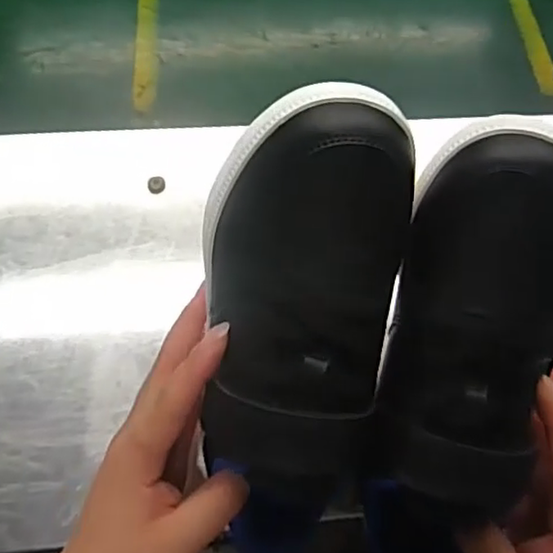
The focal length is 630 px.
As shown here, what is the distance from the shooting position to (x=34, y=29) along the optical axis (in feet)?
1.72

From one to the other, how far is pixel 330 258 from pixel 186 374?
81mm

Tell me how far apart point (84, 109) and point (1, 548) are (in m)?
0.30

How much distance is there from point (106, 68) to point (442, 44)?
0.979ft

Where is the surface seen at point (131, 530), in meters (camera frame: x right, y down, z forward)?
(-0.061, 0.103, 0.294)

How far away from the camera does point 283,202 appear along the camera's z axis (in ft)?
0.82

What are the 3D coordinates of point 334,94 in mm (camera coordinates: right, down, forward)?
(23, -72, 237)

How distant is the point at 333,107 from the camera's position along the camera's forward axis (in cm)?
23.8

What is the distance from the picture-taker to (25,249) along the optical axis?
0.43m

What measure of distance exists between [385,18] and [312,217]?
0.37 meters

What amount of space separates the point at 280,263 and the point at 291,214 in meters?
0.02

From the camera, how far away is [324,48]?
52.4 centimetres

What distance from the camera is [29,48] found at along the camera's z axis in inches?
20.22

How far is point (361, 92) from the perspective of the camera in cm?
23.9

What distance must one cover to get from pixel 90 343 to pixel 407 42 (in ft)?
1.20

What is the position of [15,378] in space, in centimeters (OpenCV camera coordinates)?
(-15.8, 5.7, 40.3)

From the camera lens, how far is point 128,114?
497 millimetres

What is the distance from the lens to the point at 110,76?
0.51m
